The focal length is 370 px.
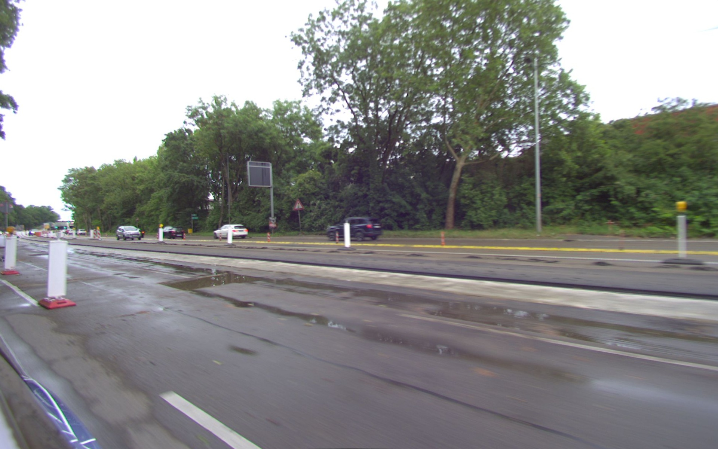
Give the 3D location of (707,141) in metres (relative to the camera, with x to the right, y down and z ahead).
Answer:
(17.94, -4.00, 18.91)

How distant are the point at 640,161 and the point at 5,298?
27.8 meters

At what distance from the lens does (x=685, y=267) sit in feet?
29.8

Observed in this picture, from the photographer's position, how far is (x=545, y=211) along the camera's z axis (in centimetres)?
2292

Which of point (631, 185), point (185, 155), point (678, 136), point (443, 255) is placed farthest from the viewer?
point (185, 155)

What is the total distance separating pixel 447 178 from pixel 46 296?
89.7 feet

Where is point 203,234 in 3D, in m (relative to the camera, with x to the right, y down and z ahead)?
(-20.80, 1.45, 51.71)

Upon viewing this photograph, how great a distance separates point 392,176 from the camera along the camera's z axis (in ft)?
113

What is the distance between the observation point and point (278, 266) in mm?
13268

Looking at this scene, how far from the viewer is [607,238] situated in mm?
19113

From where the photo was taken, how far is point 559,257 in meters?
12.3

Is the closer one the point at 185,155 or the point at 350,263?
the point at 350,263

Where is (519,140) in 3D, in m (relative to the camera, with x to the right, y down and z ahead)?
(10.76, -5.22, 24.14)

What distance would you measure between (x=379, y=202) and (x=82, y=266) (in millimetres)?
20633

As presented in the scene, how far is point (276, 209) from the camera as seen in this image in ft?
132

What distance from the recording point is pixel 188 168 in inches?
2077

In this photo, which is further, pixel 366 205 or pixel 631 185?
pixel 366 205

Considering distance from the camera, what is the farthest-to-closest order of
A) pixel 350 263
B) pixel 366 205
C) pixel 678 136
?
pixel 366 205, pixel 678 136, pixel 350 263

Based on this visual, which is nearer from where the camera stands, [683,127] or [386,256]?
[386,256]

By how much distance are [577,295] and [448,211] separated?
21.4 m

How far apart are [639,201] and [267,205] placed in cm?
3130

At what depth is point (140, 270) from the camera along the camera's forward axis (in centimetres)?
1359

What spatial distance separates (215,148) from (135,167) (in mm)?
35632
